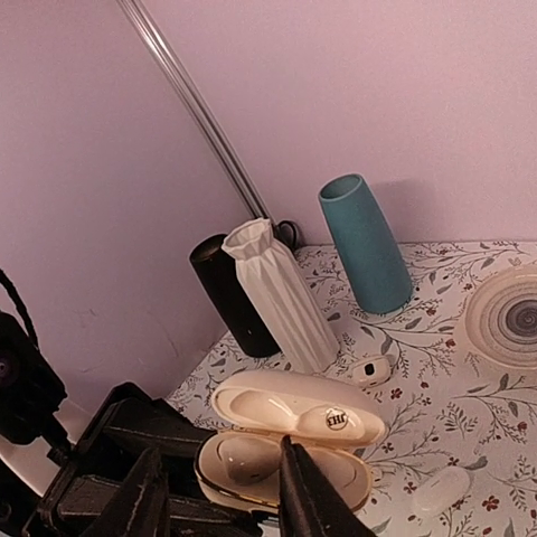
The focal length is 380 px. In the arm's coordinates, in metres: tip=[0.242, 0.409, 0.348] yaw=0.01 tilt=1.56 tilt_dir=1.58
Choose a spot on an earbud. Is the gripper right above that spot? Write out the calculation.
Earbud: pixel (251, 459)
Going straight down, the gripper lands at: (237, 474)
Offset right in the picture ≈ 0.005 m
Offset up in the picture ≈ 0.003 m
Picture right, in the arm's axes = (cos(yaw), sin(yaw)) = (cos(0.01), sin(0.01)) = (1.000, 0.010)
Picture up, in the arm's axes = (-sin(yaw), cos(yaw)) = (-0.010, 1.000)
Move = offset right · picture right + offset up · picture up = 0.005 · (1.000, 0.010) + 0.003 · (-0.010, 1.000) = (0.005, 0.003) m
Target = tip + move = (0.242, 0.409) + (0.005, 0.003) = (0.247, 0.412) m
Length of the move = √(0.005² + 0.003²) = 0.006 m
Lined up (within 0.02 m)? 0.006 < 0.02, so yes
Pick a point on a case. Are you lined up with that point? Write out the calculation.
Case: pixel (327, 416)
Going straight down, the gripper lands at: (237, 474)
Offset right in the picture ≈ 0.029 m
Offset up in the picture ≈ 0.009 m
Picture right, in the arm's axes = (cos(yaw), sin(yaw)) = (cos(0.01), sin(0.01)) = (1.000, 0.010)
Picture up, in the arm's axes = (-sin(yaw), cos(yaw)) = (-0.010, 1.000)
Move = offset right · picture right + offset up · picture up = 0.029 · (1.000, 0.010) + 0.009 · (-0.010, 1.000) = (0.029, 0.009) m
Target = tip + move = (0.242, 0.409) + (0.029, 0.009) = (0.271, 0.418) m
Length of the move = √(0.029² + 0.009²) = 0.030 m
Lined up (within 0.02 m)? 0.030 ≥ 0.02, so no
